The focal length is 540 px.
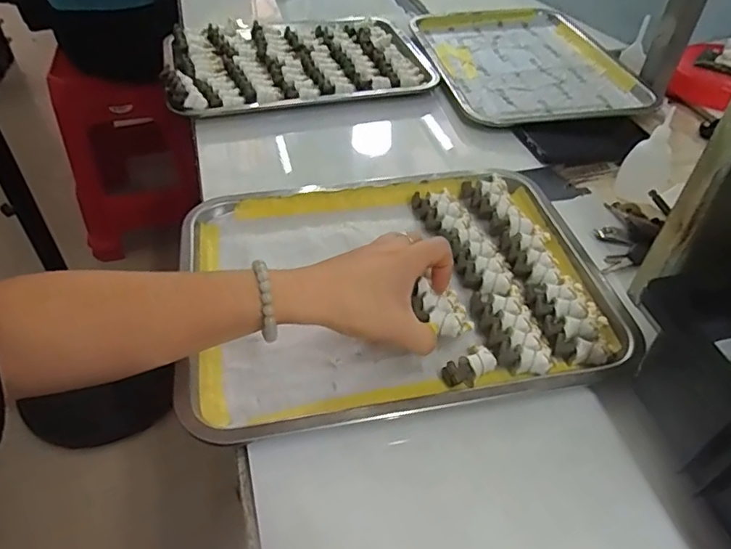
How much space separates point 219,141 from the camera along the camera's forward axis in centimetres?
67.4

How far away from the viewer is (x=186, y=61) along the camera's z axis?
741 mm

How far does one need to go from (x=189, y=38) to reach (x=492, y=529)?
740mm

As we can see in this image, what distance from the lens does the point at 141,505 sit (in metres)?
1.150

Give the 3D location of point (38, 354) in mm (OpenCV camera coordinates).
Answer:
(-199, 48, 326)

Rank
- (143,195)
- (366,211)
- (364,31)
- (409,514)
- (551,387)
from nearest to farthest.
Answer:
(409,514) < (551,387) < (366,211) < (364,31) < (143,195)

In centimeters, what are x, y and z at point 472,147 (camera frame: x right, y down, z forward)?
(13.0, -15.4, 65.2)

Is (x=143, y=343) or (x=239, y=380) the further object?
(x=239, y=380)

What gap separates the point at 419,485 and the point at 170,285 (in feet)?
0.680

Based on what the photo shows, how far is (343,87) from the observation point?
0.684 meters

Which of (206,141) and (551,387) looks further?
(206,141)

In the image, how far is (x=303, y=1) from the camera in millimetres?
1020

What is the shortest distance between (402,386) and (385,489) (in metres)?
0.073

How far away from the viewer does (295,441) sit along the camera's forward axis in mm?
356

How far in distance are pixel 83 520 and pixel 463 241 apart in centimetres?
106.2

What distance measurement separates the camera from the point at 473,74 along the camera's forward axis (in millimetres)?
770

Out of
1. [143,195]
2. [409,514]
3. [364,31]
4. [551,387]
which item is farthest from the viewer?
[143,195]

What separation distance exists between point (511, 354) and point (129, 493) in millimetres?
1063

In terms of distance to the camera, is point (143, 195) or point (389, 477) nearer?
point (389, 477)

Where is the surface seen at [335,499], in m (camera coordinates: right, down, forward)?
(-0.019, 0.145, 0.345)

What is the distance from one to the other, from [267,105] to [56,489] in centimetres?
95.9

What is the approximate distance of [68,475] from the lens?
114.7 cm

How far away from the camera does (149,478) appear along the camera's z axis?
3.875 feet
